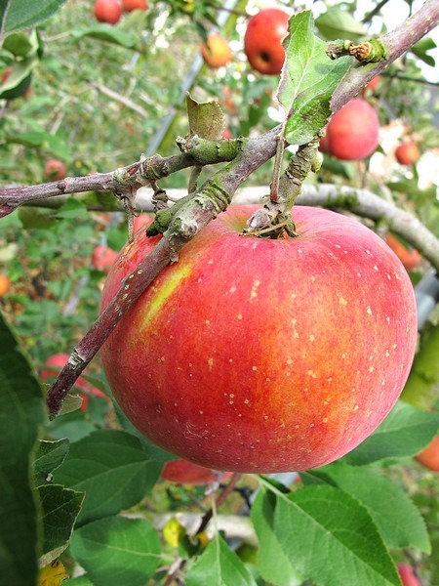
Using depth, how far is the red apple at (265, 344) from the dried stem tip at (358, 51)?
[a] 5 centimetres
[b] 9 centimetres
b
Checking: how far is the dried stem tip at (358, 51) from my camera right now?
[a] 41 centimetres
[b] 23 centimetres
b
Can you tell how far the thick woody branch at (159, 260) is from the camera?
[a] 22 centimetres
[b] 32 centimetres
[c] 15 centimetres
a
